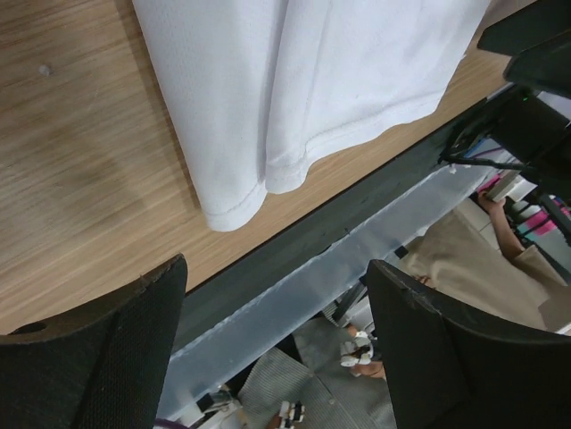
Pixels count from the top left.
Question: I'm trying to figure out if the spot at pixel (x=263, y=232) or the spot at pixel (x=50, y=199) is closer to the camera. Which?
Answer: The spot at pixel (x=50, y=199)

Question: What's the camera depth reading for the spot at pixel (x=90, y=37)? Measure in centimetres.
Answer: 9.0 cm

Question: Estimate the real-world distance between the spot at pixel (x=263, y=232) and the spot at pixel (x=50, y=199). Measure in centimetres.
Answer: 16.1 cm

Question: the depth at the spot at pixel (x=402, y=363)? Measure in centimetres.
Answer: 10.1 cm

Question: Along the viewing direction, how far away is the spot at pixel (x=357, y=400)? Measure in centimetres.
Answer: 107.3 cm

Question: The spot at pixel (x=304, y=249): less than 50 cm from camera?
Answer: Yep

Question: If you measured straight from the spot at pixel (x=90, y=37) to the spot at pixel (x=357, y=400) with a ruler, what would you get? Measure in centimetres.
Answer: 119.0 cm

